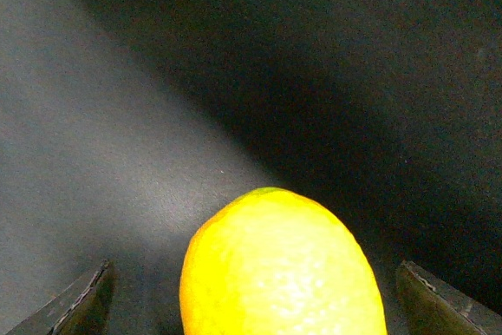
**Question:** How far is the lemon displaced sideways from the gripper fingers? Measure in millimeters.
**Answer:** Approximately 5 mm right.

